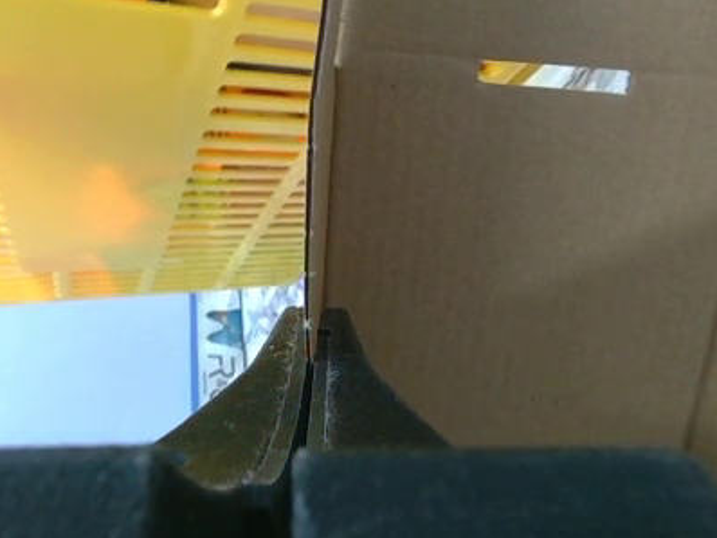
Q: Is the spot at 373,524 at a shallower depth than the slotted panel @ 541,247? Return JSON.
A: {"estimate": true}
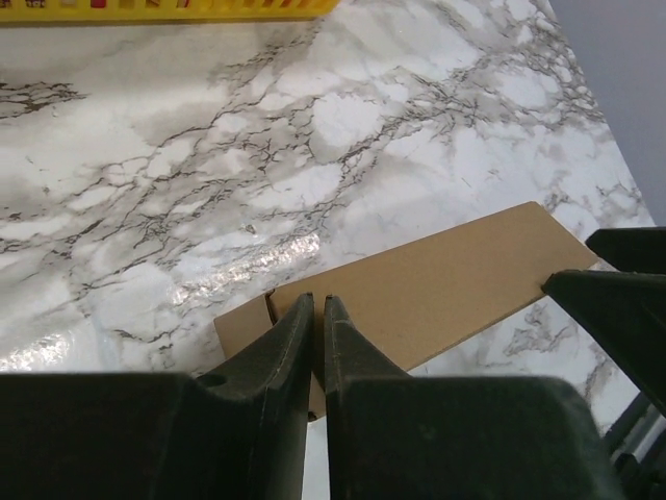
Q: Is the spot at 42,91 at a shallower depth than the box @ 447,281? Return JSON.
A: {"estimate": false}
